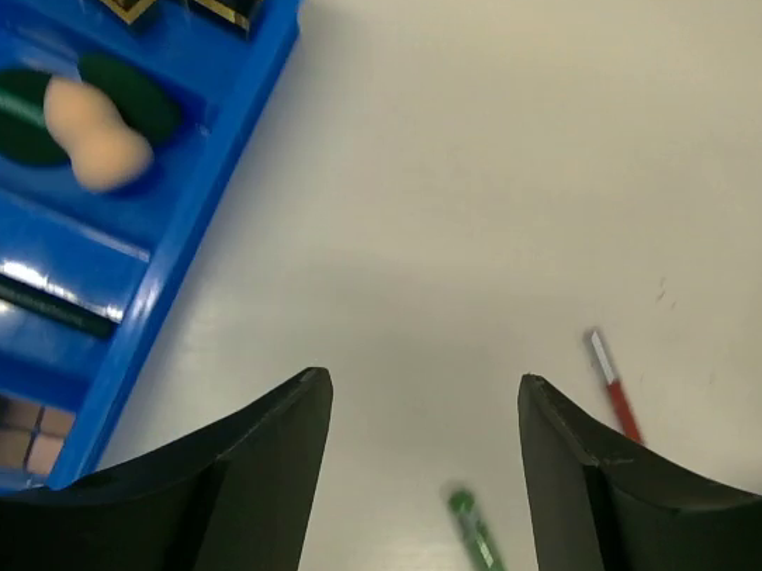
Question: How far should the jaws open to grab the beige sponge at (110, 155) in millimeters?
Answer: About 32 millimetres.

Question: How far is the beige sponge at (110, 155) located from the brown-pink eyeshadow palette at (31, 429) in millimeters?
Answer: About 150 millimetres.

